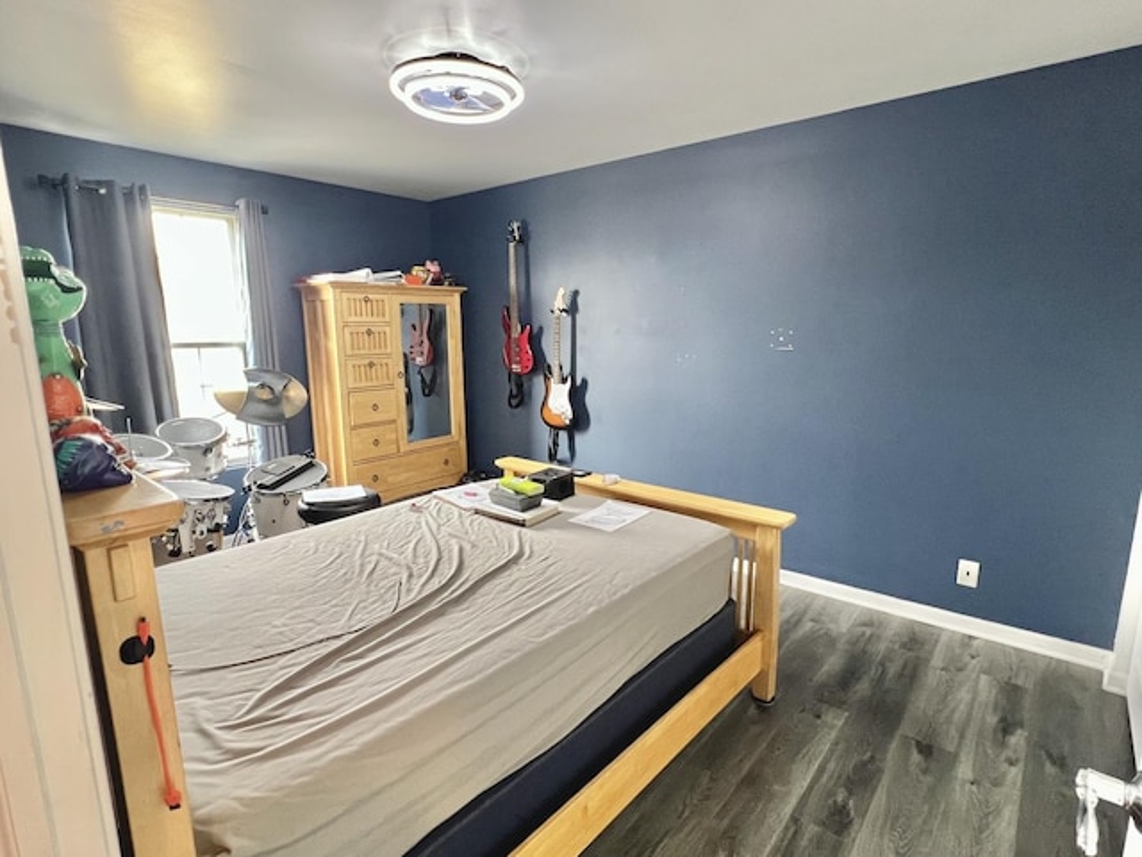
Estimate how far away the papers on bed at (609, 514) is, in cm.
227.9
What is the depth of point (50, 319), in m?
0.715
